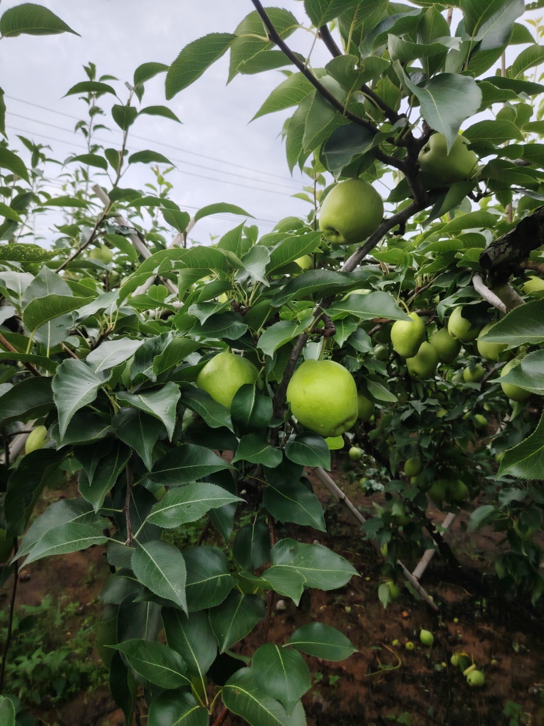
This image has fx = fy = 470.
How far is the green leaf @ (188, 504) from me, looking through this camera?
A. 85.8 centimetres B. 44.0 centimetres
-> B.
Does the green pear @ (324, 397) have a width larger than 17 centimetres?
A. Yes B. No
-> B.
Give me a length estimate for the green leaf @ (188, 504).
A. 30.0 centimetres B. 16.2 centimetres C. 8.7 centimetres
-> C.
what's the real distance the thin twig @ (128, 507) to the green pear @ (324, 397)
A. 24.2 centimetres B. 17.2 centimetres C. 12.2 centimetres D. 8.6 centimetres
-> A.
